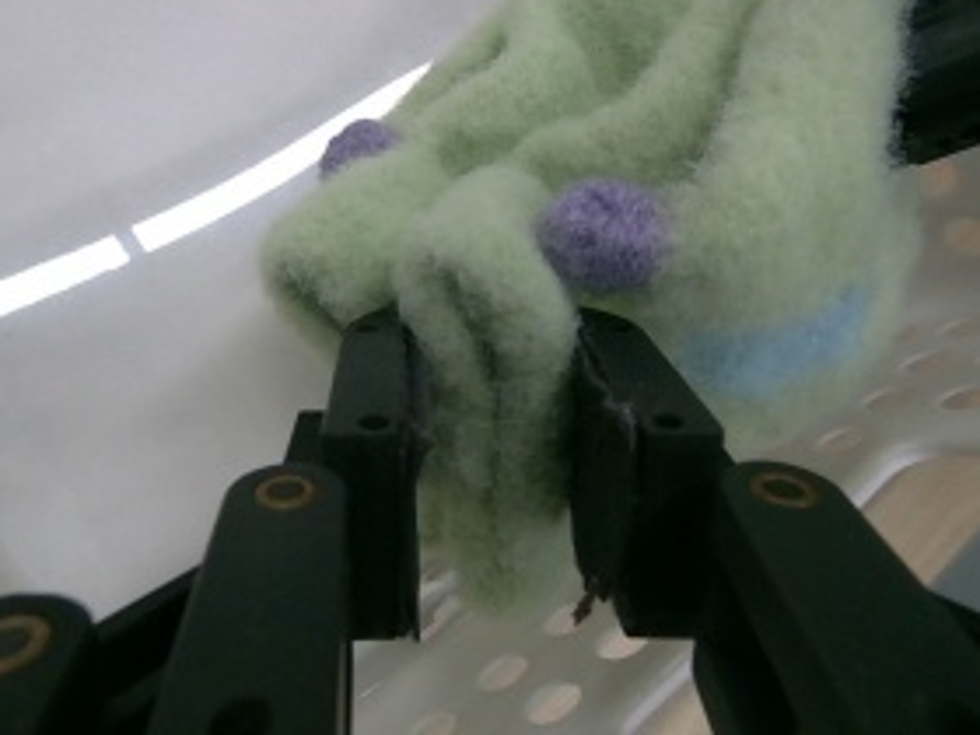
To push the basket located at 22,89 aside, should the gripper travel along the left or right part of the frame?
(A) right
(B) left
(B)
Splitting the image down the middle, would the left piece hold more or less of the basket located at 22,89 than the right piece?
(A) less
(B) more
(B)
